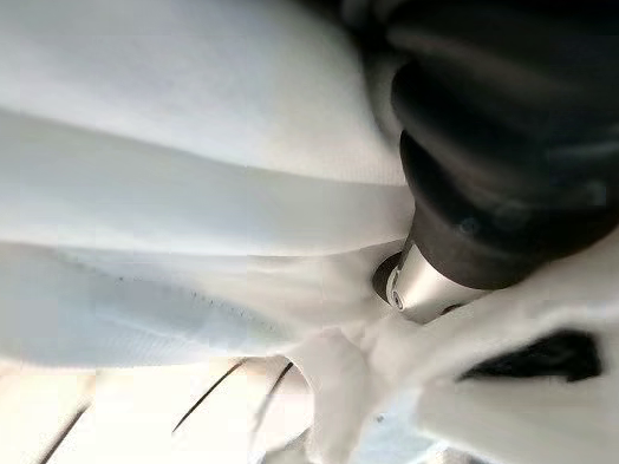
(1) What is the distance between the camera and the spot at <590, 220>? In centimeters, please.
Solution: 6.7 cm.
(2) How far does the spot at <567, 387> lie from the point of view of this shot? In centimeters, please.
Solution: 7.2 cm.
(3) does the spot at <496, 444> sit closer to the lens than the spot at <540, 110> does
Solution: No.
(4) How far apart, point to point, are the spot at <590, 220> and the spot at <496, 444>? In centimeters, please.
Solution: 5.1 cm.
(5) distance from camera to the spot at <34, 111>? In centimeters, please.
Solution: 7.9 cm.
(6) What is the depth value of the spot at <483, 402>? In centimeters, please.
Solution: 8.2 cm.
